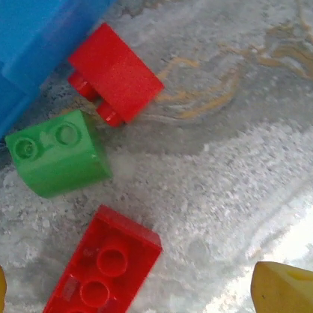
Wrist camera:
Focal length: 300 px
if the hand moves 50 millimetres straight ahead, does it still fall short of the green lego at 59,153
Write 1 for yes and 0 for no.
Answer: 0
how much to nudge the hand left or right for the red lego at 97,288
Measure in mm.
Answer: left by 13 millimetres
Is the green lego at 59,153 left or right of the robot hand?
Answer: left
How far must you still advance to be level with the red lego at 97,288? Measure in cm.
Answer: 2 centimetres
